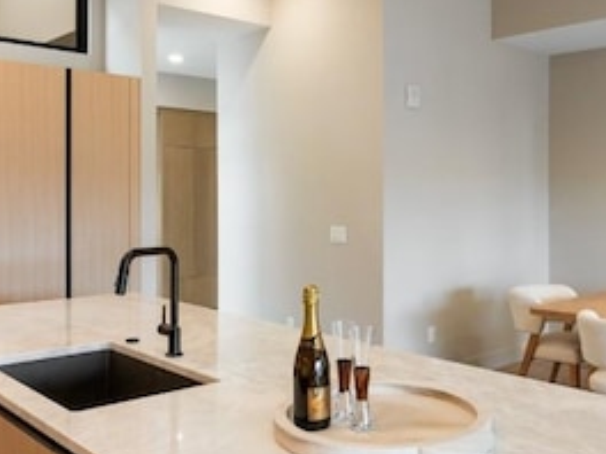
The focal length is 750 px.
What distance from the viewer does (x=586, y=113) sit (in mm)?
6153

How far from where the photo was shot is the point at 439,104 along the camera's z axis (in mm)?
5412

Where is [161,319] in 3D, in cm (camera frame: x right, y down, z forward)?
(-50, 34, 272)

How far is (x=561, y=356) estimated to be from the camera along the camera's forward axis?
433 centimetres

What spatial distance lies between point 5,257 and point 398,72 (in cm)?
274

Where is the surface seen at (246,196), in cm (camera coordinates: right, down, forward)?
(-43, -23, 613)

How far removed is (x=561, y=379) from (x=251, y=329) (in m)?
3.43

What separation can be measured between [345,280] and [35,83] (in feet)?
7.61

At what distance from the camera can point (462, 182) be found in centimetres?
558

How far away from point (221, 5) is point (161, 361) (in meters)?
3.92

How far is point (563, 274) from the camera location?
6.28m

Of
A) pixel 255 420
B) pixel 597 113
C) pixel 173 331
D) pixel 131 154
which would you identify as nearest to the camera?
pixel 255 420

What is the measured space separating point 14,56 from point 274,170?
190 cm

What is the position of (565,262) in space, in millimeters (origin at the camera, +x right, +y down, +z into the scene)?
(2262, 310, 6271)

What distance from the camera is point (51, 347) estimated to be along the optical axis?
7.97 ft

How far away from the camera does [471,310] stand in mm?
5634

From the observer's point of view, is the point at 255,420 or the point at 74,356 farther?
the point at 74,356

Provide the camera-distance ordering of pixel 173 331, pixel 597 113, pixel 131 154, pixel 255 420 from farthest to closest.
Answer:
1. pixel 597 113
2. pixel 131 154
3. pixel 173 331
4. pixel 255 420

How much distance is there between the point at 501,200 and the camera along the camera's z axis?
5.94 m

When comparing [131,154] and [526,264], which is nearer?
[131,154]

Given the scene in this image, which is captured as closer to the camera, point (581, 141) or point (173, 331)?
point (173, 331)

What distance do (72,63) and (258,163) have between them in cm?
149

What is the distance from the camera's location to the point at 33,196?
475cm
